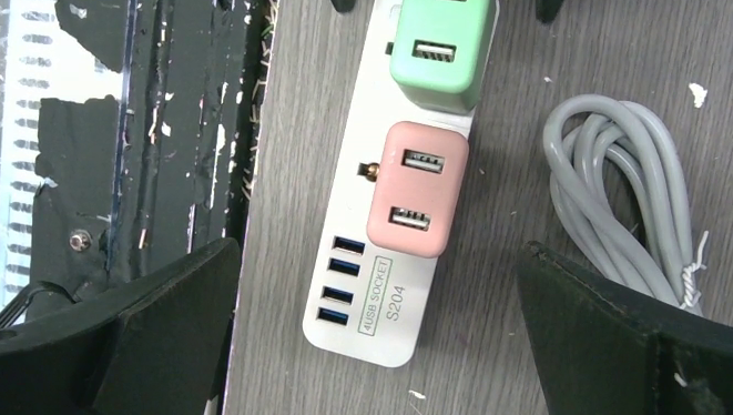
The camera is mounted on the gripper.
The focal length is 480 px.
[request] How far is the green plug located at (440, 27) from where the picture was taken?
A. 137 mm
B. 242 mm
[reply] A. 137 mm
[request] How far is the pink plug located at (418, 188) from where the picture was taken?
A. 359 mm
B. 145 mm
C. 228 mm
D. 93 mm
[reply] B. 145 mm
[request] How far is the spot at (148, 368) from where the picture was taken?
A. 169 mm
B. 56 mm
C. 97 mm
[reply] C. 97 mm
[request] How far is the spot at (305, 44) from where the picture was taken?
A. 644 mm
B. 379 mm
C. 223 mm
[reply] C. 223 mm
